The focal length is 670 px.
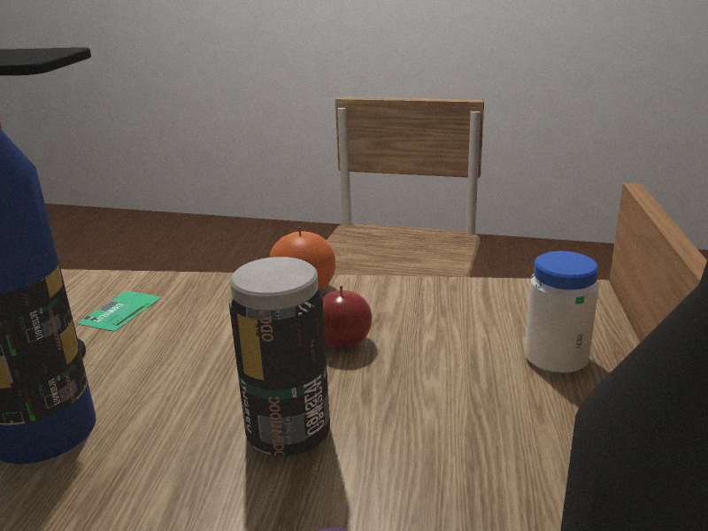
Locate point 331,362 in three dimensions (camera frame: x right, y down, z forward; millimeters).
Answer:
(-23, 98, 678)

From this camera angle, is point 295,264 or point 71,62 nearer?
point 295,264

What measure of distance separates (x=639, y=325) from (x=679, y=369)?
569 millimetres

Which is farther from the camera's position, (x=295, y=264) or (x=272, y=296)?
(x=295, y=264)

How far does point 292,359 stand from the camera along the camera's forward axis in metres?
0.51

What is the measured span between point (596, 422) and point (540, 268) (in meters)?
0.43

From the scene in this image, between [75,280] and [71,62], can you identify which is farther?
[75,280]

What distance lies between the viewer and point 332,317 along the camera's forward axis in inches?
26.44

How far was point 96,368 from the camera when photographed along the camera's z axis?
683 millimetres

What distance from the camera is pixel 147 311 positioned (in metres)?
0.79

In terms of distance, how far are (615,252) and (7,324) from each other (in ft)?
2.14

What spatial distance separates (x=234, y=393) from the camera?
63.6 centimetres

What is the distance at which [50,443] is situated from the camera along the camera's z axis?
55.7 centimetres

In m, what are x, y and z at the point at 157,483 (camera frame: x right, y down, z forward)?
(-0.155, 0.172, 0.530)

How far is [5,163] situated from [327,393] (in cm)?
29.8

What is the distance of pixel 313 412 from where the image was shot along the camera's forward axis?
54.1 cm

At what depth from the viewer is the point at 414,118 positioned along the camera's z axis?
1.89m
